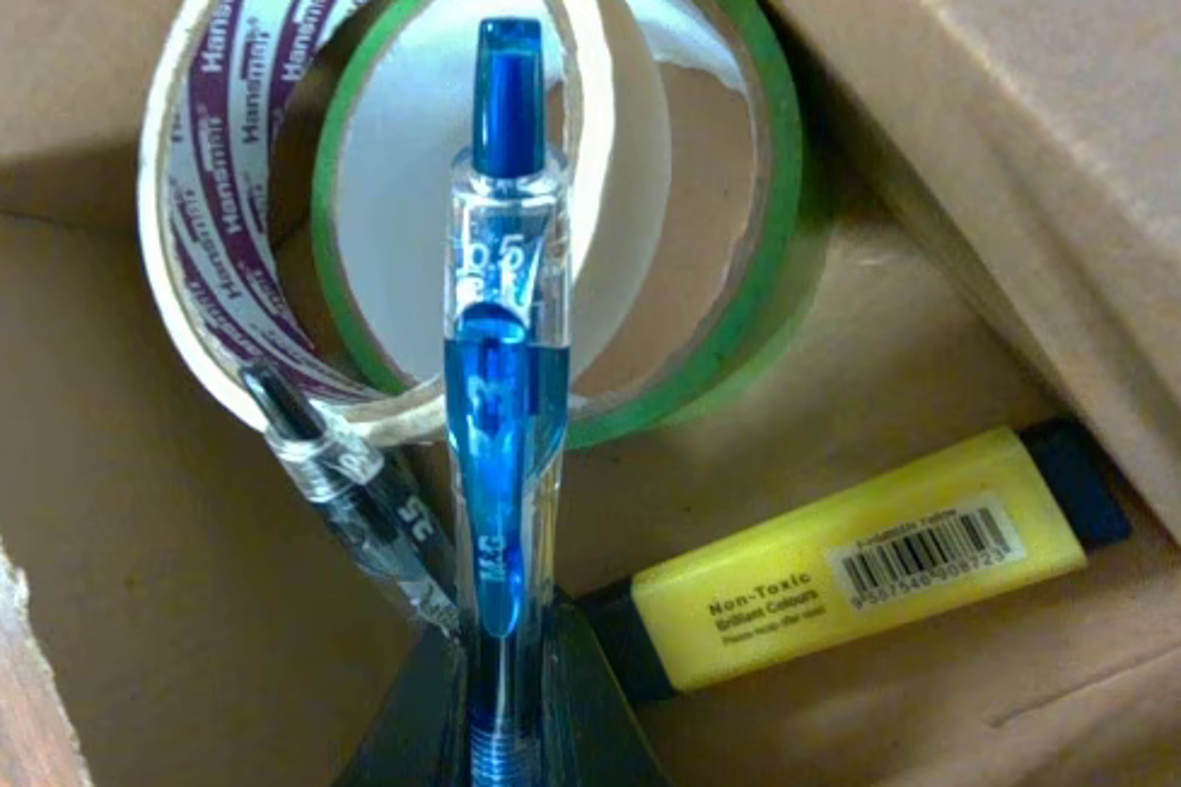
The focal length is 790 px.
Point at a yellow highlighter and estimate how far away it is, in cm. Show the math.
Pixel: (981, 520)
Edges: (831, 495), (876, 630)
Apparent span = √((876 − 831)² + (630 − 495)²) = 142 px
Actual span ≈ 2.5 cm
Depth = focal length × actual span / apparent span = 790 × 2.5 / 142 = 13.9 cm
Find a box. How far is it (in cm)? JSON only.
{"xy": [208, 653], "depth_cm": 13.2}
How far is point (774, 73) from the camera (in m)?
0.111
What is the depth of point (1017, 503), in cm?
13.1
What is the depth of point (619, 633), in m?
0.160
